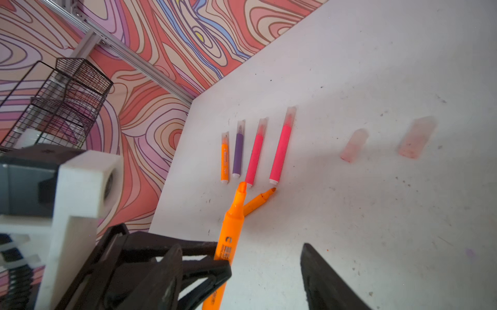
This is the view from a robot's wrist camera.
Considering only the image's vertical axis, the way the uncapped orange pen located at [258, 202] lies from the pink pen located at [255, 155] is down.
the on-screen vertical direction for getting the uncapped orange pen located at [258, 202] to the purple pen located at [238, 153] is up
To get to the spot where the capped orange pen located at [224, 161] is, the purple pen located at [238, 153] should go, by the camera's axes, 3.1 centimetres to the left, 1.6 centimetres down and 2.2 centimetres forward.
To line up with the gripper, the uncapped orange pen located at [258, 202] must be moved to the left in this image.
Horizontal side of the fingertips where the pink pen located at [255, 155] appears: right
